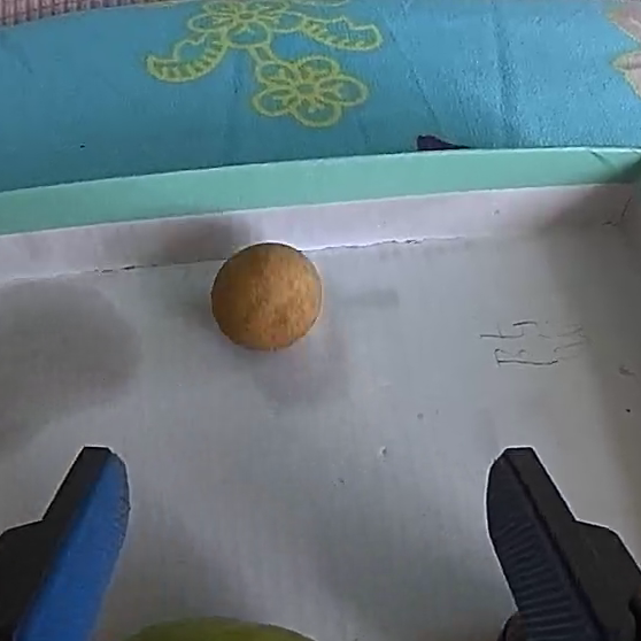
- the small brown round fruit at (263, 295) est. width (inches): 1.0
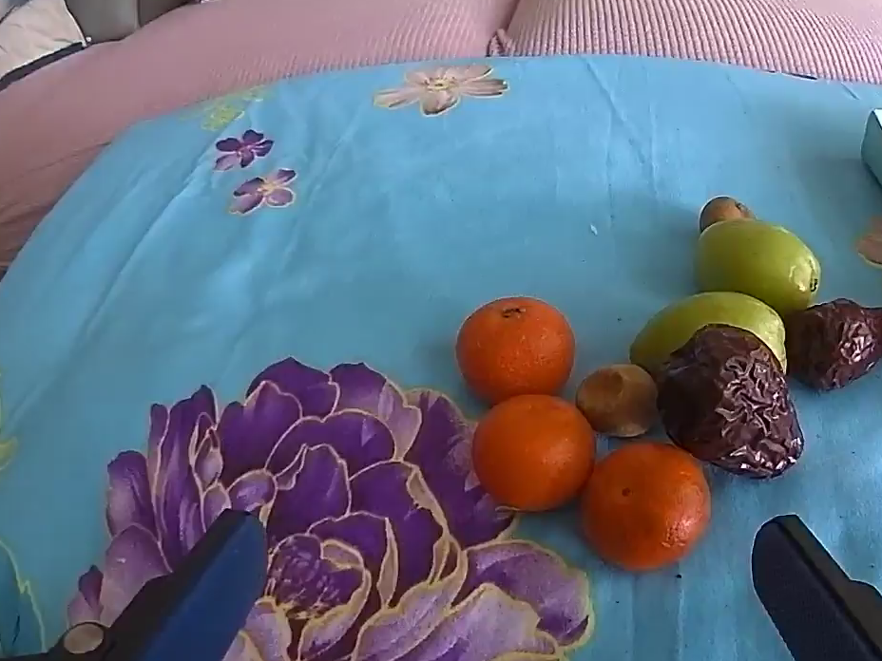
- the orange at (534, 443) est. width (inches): 1.3
